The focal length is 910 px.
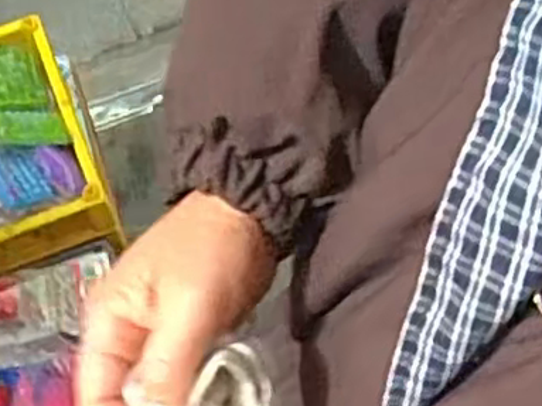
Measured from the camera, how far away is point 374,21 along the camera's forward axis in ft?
1.223

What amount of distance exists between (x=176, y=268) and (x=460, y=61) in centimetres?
13.7

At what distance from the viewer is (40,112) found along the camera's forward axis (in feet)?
3.571

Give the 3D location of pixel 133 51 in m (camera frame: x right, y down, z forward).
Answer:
(-0.238, -0.263, 1.554)

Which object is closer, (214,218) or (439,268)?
(439,268)

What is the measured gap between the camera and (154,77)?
60.88 inches

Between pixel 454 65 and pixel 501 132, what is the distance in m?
0.114

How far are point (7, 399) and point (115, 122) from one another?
764mm

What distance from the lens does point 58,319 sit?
109.5 cm

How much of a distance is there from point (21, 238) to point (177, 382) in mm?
756

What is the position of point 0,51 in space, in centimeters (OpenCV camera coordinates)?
(-33.1, -18.6, 109.6)

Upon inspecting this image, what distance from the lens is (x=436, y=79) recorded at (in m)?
0.349

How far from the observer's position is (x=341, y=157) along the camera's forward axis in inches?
14.54

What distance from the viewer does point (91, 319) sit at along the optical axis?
14.57 inches

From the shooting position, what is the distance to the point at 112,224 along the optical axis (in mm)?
1115

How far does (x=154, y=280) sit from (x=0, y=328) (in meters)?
0.762

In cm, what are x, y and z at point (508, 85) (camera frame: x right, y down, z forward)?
(6.2, -3.1, 23.5)

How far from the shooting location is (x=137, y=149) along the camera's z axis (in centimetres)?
152.3

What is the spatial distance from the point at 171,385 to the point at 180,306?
0.100 ft
